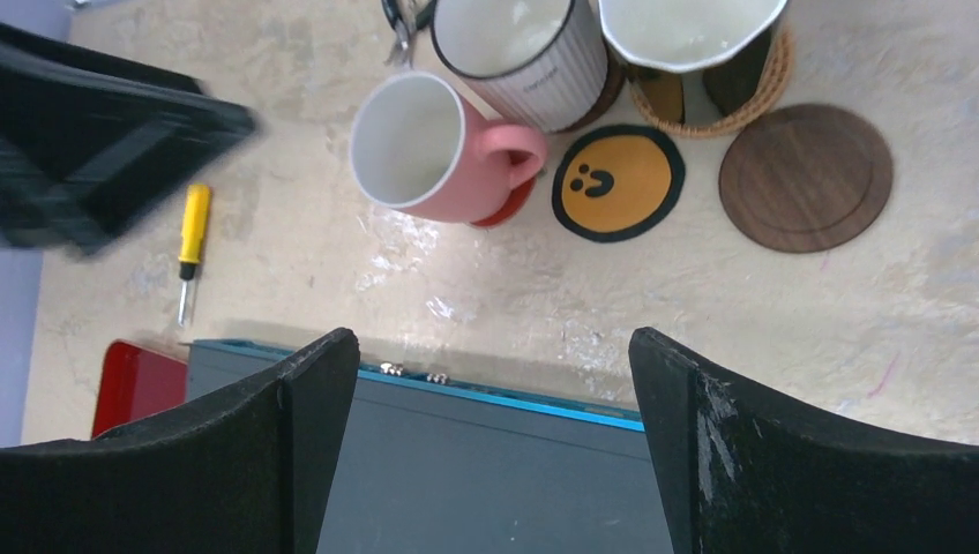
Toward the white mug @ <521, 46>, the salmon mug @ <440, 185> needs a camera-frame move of 5cm right, 10cm up and 4cm forward.
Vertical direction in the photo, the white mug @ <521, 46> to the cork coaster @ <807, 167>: down.
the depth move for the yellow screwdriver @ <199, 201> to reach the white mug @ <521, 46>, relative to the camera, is closer
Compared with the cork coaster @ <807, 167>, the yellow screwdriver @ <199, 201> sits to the left in the photo.
